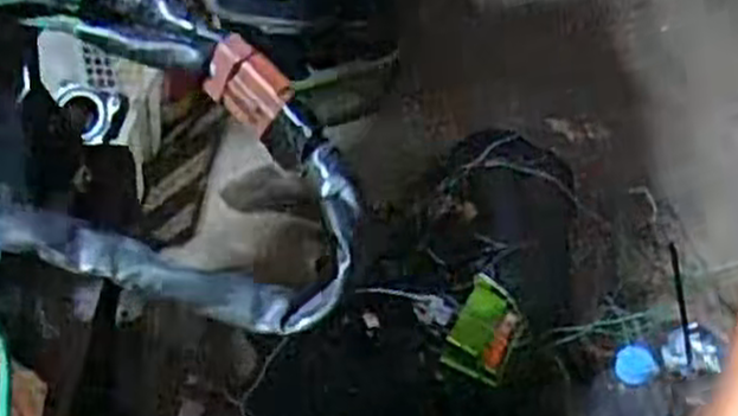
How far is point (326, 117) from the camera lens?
143.2 cm

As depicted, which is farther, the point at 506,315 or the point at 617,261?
the point at 617,261

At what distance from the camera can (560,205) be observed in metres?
1.238

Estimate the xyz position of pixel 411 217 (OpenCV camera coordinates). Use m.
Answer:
(0.052, 0.011, 1.142)

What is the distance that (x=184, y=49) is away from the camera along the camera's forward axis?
39.5cm

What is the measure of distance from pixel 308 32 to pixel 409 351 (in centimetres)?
59.1

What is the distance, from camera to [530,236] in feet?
3.889

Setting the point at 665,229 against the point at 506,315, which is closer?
the point at 506,315

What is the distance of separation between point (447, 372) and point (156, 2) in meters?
0.688

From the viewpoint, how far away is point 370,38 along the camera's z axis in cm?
146.1

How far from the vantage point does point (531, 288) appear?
117.2 centimetres

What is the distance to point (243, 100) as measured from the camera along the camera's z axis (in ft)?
1.287

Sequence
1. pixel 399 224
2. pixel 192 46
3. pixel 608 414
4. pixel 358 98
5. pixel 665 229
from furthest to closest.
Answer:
pixel 358 98
pixel 665 229
pixel 399 224
pixel 608 414
pixel 192 46

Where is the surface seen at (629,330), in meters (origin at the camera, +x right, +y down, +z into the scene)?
(0.279, 0.131, 1.001)

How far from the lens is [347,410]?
943mm

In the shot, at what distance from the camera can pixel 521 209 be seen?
47.52 inches

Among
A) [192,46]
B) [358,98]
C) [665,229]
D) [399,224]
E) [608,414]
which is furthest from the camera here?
[358,98]

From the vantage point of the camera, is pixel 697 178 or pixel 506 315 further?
pixel 697 178

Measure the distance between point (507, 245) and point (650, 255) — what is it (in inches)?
8.39

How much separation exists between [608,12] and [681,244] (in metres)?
0.513

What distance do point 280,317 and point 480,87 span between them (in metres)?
1.277

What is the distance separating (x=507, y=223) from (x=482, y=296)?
155mm

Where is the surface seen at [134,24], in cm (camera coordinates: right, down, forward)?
(-9.9, -7.8, 40.1)
